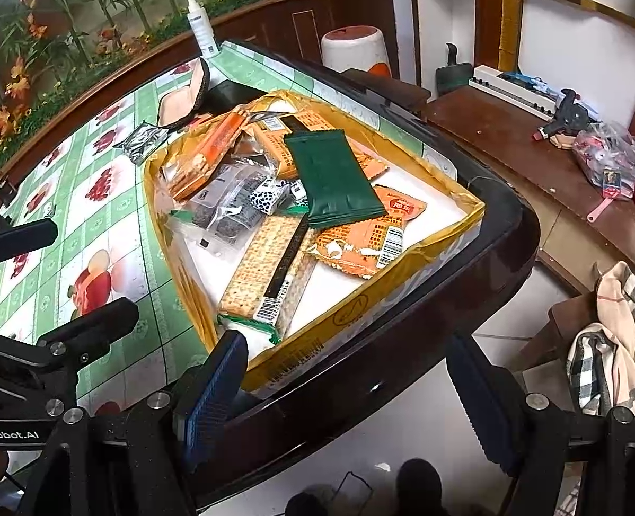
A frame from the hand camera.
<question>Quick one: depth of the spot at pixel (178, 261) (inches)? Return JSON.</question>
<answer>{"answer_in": 8.8}</answer>
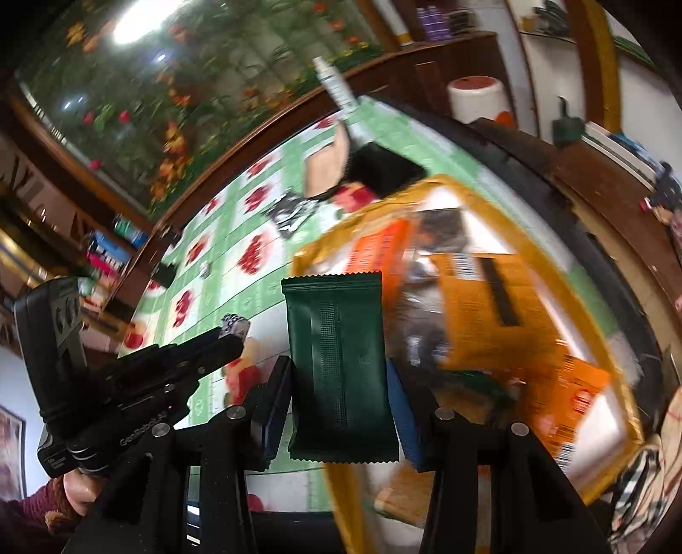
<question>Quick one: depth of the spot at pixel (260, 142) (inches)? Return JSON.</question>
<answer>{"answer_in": 45.9}</answer>
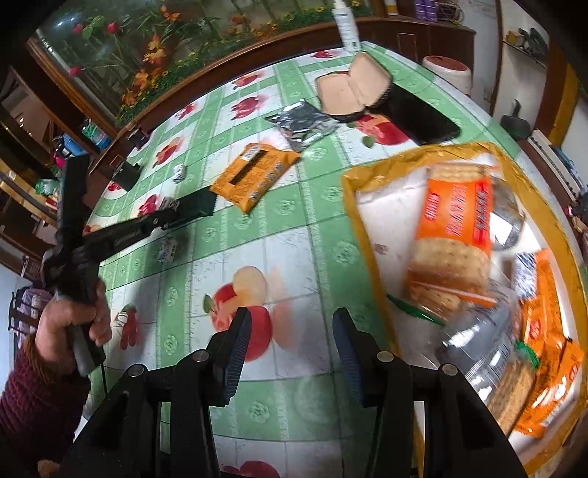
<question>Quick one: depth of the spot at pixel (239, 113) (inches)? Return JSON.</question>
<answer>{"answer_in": 14.8}</answer>
